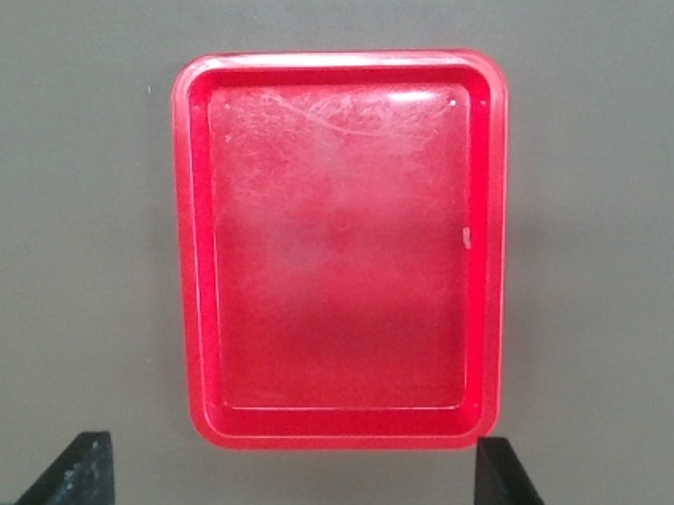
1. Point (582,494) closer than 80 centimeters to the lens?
yes
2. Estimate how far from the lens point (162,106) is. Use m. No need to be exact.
0.52 meters
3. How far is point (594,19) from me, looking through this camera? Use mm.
491 millimeters
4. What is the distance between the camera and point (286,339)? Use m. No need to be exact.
0.55 meters
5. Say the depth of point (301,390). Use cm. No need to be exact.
56 centimeters
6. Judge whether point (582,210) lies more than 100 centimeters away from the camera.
no
